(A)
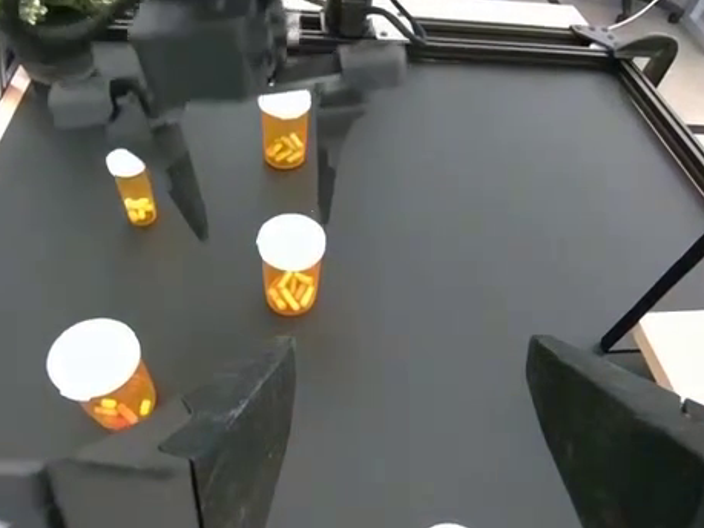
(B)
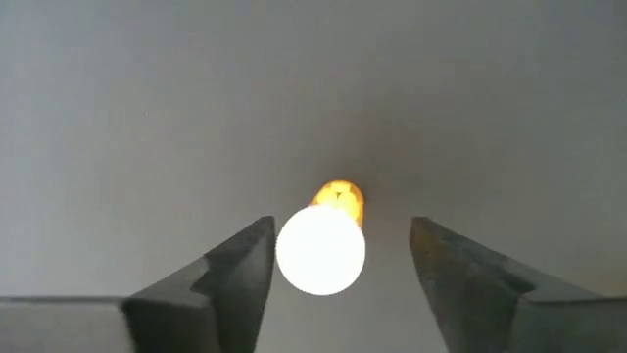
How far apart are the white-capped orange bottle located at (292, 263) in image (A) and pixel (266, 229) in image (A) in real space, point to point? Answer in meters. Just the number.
0.032
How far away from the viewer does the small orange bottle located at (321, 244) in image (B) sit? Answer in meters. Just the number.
0.097
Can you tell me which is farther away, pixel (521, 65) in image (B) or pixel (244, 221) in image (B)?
pixel (244, 221) in image (B)
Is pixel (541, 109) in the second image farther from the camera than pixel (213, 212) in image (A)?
No.
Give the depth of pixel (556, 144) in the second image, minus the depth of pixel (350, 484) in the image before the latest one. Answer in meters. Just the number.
-0.169
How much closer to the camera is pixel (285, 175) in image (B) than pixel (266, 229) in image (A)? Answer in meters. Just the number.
0.179
